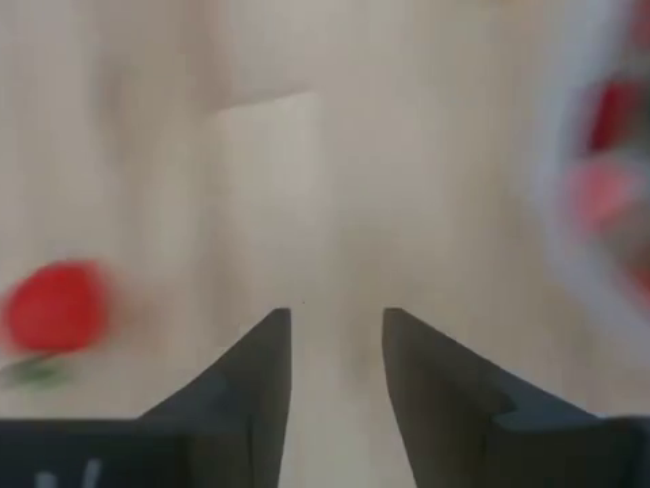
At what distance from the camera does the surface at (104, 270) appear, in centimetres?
19.3 centimetres
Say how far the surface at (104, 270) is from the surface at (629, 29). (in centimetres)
23.5 centimetres
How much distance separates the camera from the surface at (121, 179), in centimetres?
19.3 centimetres
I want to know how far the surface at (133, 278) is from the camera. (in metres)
0.192 metres
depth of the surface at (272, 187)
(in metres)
0.187 metres
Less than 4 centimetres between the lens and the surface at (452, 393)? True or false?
false
